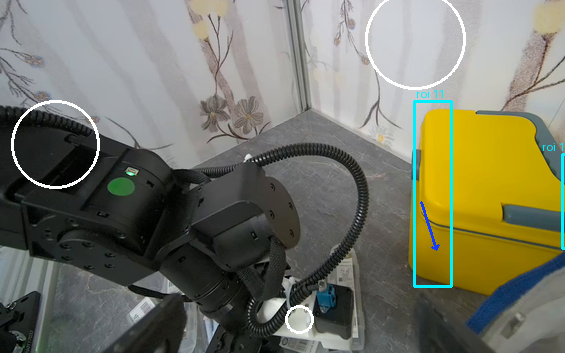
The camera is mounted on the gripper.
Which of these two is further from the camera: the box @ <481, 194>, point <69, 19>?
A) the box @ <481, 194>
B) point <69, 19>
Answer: B)
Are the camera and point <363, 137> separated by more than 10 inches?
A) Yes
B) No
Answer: A)
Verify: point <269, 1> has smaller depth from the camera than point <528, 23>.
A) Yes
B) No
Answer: B)
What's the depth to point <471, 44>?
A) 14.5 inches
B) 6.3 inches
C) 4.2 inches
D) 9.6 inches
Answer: A)
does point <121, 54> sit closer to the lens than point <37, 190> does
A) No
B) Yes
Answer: A)
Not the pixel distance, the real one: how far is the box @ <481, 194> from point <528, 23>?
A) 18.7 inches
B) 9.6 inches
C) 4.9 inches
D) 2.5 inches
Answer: B)
